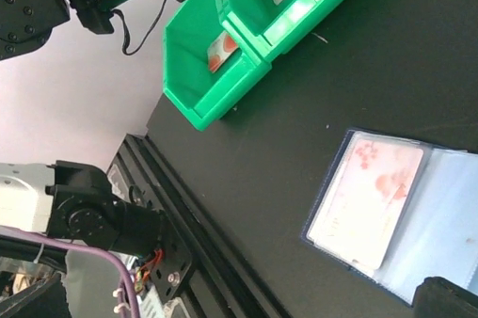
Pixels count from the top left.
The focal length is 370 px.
Query: Which side edge of the image is the white credit card located at x=358, y=214 close to, right or left?
Result: Right.
Query: Seen through the back of a slide of this image, which side holds the white credit card located at x=358, y=214, right or left?
Result: Left.
